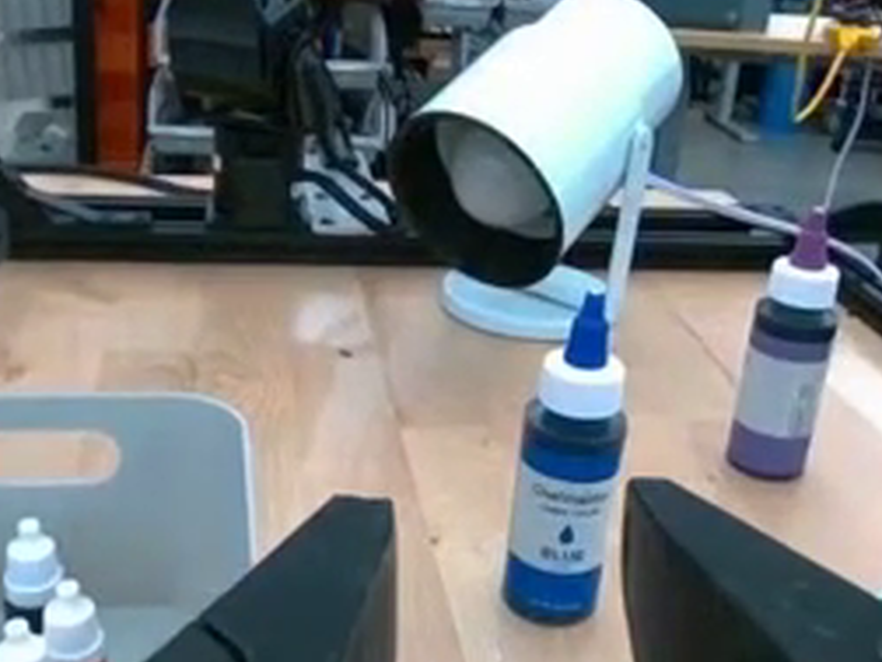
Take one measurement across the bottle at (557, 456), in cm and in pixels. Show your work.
True span ≈ 3.0 cm
Endpoints: (523, 451), (616, 466)
Span in the image = √((616 - 523)² + (466 - 451)²) = 94 px
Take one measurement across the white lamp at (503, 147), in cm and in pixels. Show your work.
True span ≈ 12.2 cm
Endpoints: (408, 120), (643, 187)
Span in the image = √((643 - 408)² + (187 - 120)²) = 244 px
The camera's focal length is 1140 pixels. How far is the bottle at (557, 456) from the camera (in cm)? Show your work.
Distance from the camera = focal length × true span / span in the image = 1140 × 3.0 / 94 = 36.4 cm
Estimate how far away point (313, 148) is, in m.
0.717
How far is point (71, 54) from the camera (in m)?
2.499
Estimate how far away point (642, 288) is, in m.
0.670
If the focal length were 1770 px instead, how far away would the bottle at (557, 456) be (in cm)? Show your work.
Distance from the camera = focal length × true span / span in the image = 1770 × 3.0 / 94 = 56.5 cm
